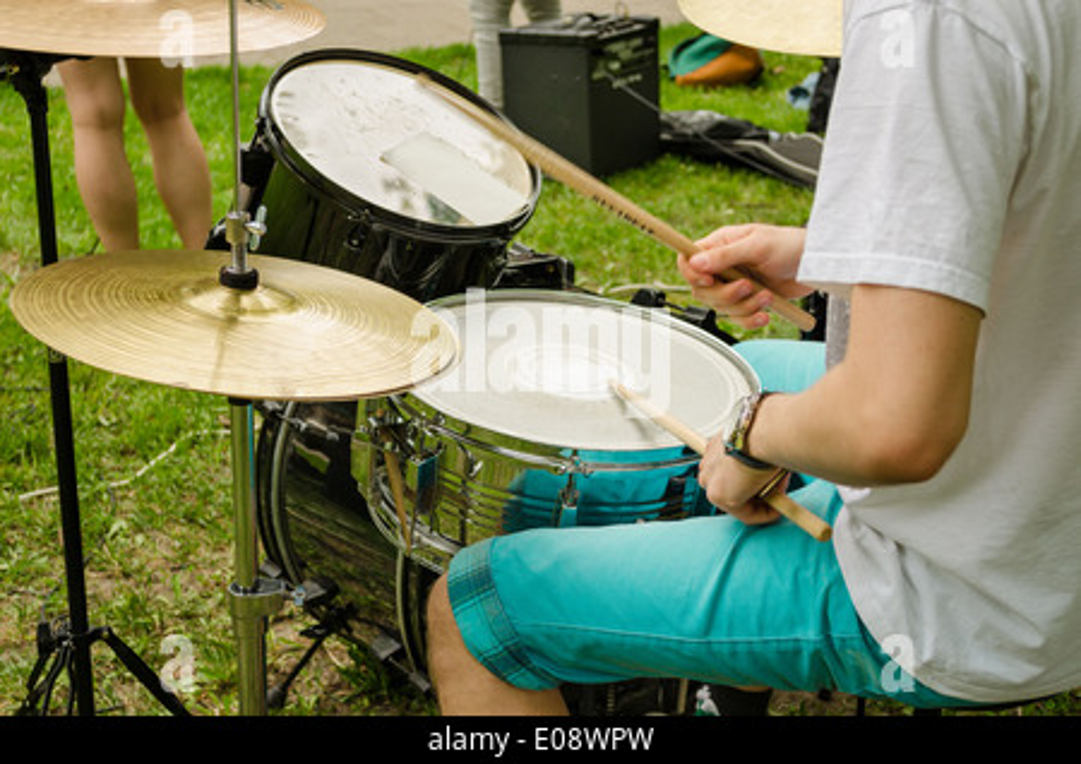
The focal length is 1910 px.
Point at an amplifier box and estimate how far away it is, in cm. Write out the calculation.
Location: (587, 87)
Edges: (503, 30), (659, 140)
Apparent size = sqrt((659 - 503)**2 + (140 - 30)**2) = 191 px
Real size ~ 39.4 cm
Depth = focal length * real size / apparent size = 1910 * 39.4 / 191 = 394.0 cm
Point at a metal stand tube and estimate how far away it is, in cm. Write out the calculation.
Location: (248, 570)
Edges: (241, 402), (255, 714)
Apparent size = sqrt((255 - 241)**2 + (714 - 402)**2) = 312 px
Real size ~ 26.5 cm
Depth = focal length * real size / apparent size = 1910 * 26.5 / 312 = 162.2 cm
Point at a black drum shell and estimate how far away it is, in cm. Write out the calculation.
Location: (361, 219)
Edges: (248, 147), (498, 275)
Apparent size = sqrt((498 - 248)**2 + (275 - 147)**2) = 281 px
Real size ~ 27.0 cm
Depth = focal length * real size / apparent size = 1910 * 27.0 / 281 = 183.5 cm
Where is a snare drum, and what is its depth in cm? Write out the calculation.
Location: (546, 421)
Edges: (359, 479), (743, 363)
Apparent size = sqrt((743 - 359)**2 + (479 - 363)**2) = 401 px
Real size ~ 35.1 cm
Depth = focal length * real size / apparent size = 1910 * 35.1 / 401 = 167.2 cm
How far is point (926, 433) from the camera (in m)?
1.262
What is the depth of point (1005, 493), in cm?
136.1
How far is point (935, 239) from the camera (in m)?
1.237
